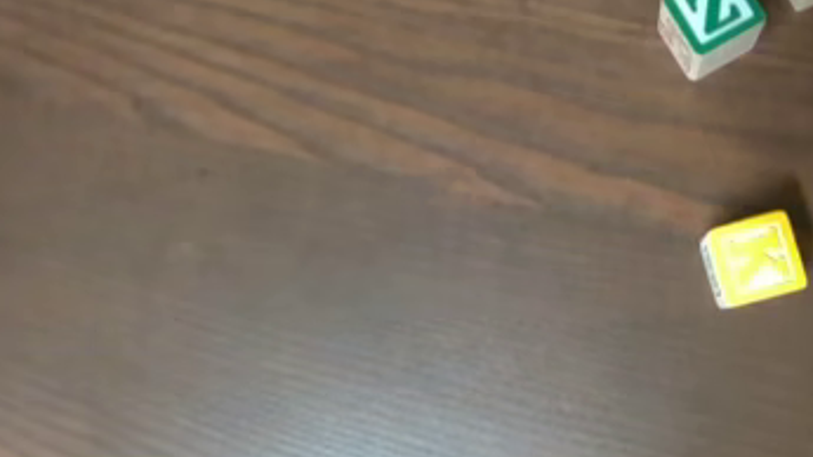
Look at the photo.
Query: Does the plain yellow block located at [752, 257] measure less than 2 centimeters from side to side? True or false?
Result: false
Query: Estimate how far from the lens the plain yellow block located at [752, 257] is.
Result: About 28.6 centimeters from the camera.
